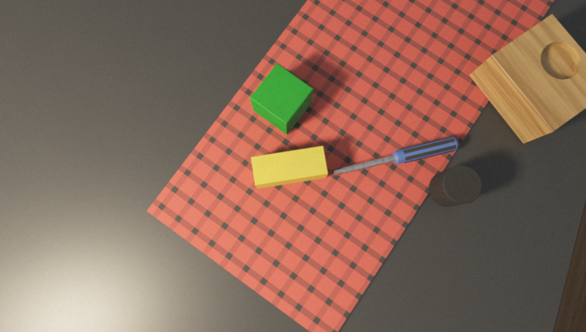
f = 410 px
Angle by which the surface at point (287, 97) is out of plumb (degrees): 90
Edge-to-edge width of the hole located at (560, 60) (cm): 3.9
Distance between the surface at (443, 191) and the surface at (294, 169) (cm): 14.4
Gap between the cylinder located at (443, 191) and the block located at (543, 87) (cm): 8.0
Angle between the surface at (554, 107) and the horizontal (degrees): 0
